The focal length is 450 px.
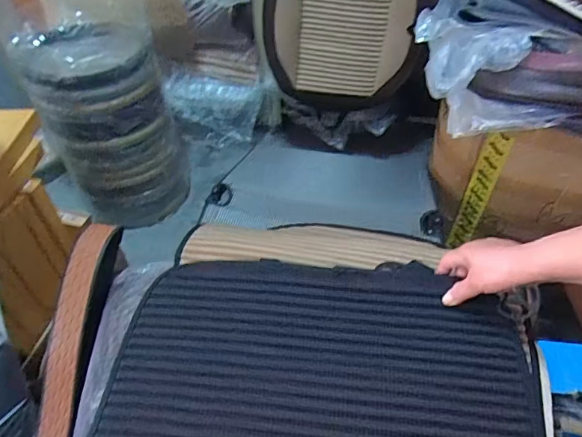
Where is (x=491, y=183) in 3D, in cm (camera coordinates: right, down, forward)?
(46.1, -8.0, 103.0)

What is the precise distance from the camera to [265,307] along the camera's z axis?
54.8cm

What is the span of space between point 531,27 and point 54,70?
1183 mm

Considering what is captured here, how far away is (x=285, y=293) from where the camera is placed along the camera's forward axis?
1.821 feet

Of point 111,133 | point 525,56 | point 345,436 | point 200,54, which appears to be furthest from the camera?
point 200,54

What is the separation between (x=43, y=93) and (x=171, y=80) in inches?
25.29

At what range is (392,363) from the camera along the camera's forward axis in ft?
1.65

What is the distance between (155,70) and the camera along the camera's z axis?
1.37m

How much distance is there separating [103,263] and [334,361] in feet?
1.26

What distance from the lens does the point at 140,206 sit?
1554 millimetres

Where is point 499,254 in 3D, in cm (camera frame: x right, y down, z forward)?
(22.1, 3.8, 47.8)

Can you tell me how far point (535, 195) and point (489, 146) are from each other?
14.9 centimetres

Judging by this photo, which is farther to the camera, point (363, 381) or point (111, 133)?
point (111, 133)

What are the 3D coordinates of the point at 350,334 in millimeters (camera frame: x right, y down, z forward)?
(69, 136, 527)

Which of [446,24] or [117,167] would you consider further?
[117,167]

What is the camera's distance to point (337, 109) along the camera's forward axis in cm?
158.3

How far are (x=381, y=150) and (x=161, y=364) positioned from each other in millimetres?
1391

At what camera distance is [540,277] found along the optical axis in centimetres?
44.5

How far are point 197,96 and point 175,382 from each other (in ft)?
5.08

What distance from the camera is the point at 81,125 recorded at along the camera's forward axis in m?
1.31

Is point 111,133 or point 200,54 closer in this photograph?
point 111,133

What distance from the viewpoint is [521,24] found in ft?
2.76

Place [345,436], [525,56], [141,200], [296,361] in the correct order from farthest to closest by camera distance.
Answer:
1. [141,200]
2. [525,56]
3. [296,361]
4. [345,436]
